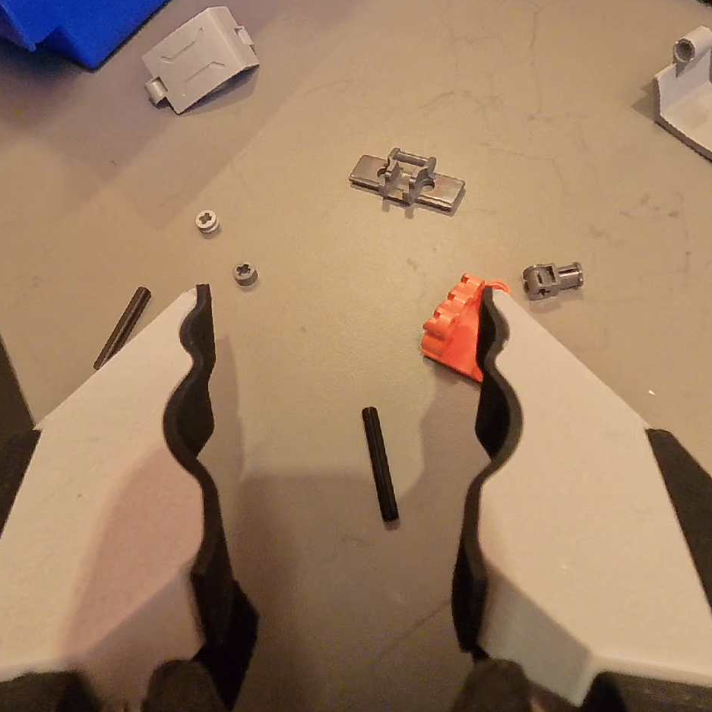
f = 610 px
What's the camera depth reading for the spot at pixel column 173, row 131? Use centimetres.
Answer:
Estimated at 23.9 cm.
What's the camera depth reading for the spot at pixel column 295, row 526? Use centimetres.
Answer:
I'd estimate 16.6 cm.
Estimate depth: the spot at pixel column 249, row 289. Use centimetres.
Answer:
Roughly 20.1 cm from the viewpoint.
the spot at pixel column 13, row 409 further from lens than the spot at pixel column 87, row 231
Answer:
No
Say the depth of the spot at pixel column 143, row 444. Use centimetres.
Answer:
Maybe 8.6 cm.
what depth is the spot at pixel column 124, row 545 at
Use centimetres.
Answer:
The camera is 7.2 cm from the spot at pixel column 124, row 545.
